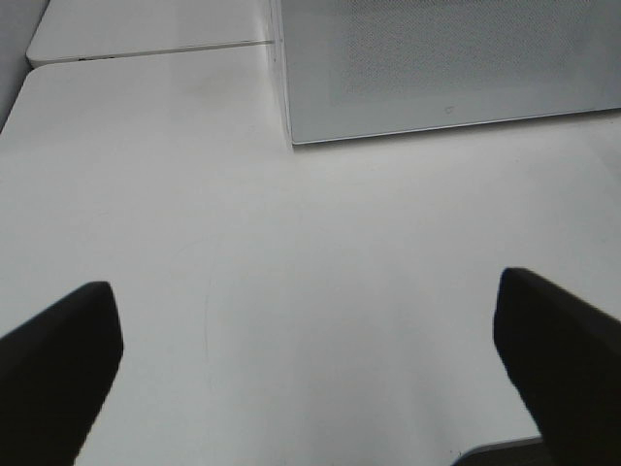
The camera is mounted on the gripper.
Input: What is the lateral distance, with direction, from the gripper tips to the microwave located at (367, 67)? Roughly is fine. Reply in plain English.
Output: For the fingers to line up with the microwave located at (367, 67), the hand should shift 62 mm right.
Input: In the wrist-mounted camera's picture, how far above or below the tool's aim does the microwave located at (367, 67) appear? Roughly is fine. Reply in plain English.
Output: From the hand camera's perspective, the microwave located at (367, 67) is offset from the gripper centerline by 38 mm up.
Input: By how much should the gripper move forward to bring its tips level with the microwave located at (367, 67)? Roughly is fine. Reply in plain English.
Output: The forward distance from the fingertips along the gripper's pointing direction to the microwave located at (367, 67) is 385 mm.
